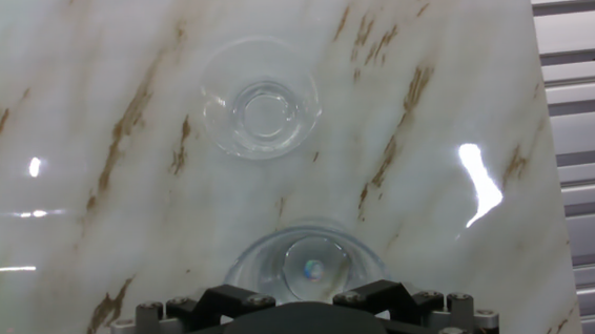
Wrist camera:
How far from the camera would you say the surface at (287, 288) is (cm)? Around 35.2 cm.
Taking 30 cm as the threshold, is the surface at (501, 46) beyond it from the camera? Yes
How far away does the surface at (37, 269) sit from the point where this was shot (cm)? 35.8 cm.
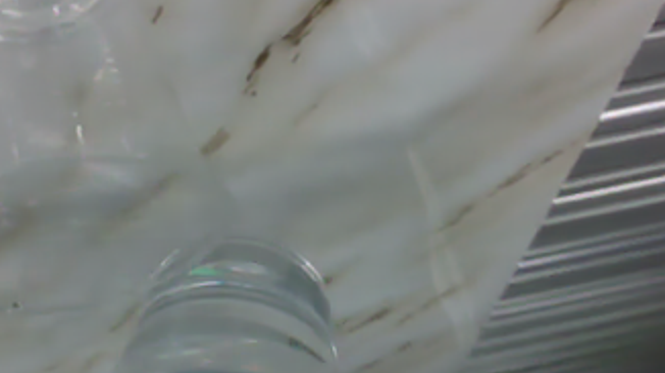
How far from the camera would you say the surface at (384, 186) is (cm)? Around 42.8 cm.
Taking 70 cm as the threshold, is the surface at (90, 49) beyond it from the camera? No
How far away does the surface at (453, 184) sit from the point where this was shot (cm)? 44.5 cm.
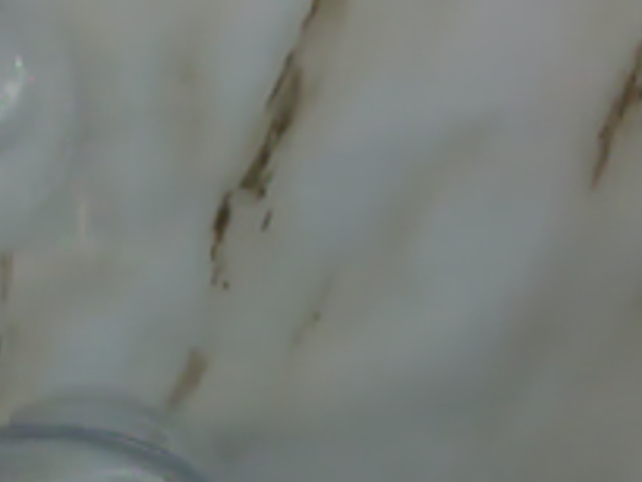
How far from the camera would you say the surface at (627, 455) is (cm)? Around 44.8 cm.
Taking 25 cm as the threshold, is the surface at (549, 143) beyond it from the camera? Yes
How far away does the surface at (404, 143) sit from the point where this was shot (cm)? 40.7 cm.
